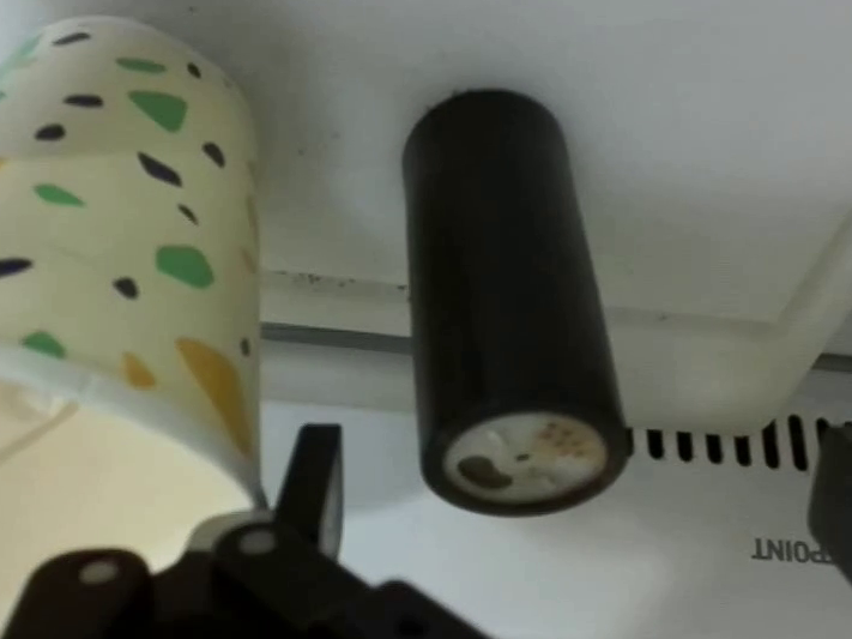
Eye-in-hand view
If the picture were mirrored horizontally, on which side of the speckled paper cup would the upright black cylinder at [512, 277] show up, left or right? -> left
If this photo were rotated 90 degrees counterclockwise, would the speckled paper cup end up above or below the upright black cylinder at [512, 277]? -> below
